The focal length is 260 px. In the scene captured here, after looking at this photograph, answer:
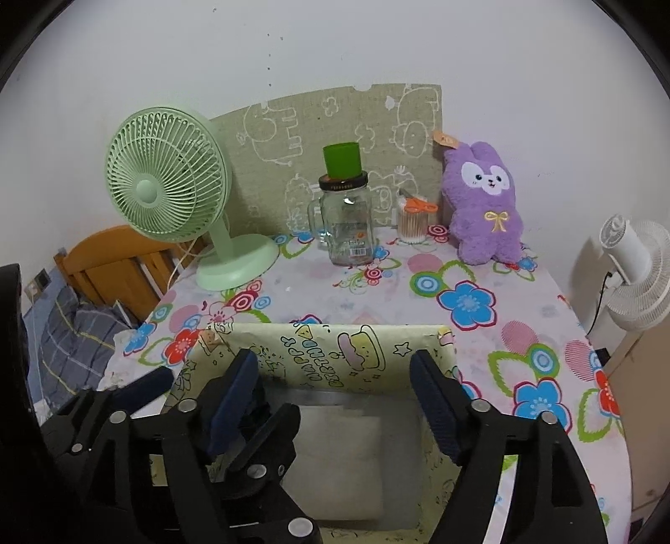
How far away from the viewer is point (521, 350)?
234mm

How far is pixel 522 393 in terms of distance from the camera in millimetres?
195

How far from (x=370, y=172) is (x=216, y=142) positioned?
0.957 ft

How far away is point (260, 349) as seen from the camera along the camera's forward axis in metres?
0.21

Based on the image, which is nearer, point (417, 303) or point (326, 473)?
point (326, 473)

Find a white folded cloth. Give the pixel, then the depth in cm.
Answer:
[339,465], 17.9 cm

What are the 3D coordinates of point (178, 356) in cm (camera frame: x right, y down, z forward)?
(-22.0, 9.9, 31.0)

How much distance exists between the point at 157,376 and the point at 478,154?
52.1 centimetres

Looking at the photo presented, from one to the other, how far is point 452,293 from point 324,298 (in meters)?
0.18

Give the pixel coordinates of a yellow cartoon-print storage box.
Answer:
[335, 355]

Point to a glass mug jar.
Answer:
[347,221]

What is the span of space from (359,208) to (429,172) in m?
0.20

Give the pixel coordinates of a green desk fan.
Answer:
[175, 196]

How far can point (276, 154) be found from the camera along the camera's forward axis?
17.52 inches

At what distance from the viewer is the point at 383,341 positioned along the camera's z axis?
6.99 inches

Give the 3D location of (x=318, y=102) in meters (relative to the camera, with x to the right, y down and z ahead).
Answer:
(-0.027, -0.329, 0.375)

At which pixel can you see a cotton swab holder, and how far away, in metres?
[413, 224], 0.422 metres

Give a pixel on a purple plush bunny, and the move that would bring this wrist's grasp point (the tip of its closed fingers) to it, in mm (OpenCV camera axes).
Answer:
(486,206), offset (236, -161, 205)

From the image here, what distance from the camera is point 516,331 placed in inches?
10.11

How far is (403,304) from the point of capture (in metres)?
0.33

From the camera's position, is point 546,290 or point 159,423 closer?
point 159,423

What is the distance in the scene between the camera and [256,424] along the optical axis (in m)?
0.18

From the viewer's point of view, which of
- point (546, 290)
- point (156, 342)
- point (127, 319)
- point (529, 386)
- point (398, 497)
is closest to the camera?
point (398, 497)
